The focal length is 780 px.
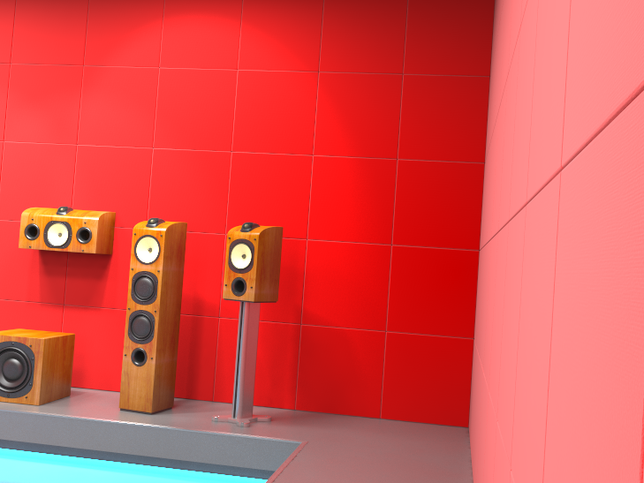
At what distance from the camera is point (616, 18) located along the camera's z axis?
68 cm

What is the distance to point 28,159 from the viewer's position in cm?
494

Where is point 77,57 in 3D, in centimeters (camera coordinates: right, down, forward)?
(-154, -115, 491)

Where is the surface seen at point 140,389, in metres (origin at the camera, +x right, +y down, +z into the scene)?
(-0.97, 0.79, 4.19)

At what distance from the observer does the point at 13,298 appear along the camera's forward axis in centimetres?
491

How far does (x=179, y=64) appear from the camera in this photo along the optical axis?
4.79 metres

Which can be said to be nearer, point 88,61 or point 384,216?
point 384,216

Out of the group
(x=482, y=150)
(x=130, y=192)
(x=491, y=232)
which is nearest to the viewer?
(x=491, y=232)

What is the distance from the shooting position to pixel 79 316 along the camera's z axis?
4.83m

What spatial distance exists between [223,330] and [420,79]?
6.17ft

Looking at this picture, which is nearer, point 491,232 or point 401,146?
point 491,232

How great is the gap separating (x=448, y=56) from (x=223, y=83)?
1.35m

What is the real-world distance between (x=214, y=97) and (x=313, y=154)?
0.71 meters

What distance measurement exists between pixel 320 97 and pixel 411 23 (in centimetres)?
68

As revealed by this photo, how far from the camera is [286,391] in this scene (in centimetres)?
460

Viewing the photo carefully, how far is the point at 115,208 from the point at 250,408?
5.06 ft

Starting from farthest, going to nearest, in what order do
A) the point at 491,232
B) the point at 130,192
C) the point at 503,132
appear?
the point at 130,192
the point at 491,232
the point at 503,132

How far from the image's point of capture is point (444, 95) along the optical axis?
178 inches

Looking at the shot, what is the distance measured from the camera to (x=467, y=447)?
392cm

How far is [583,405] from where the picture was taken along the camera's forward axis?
28.5 inches

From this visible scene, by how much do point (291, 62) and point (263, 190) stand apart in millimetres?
785

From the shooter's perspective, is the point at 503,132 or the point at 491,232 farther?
the point at 491,232

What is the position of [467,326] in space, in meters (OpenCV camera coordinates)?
(0.82, 0.48, 4.44)
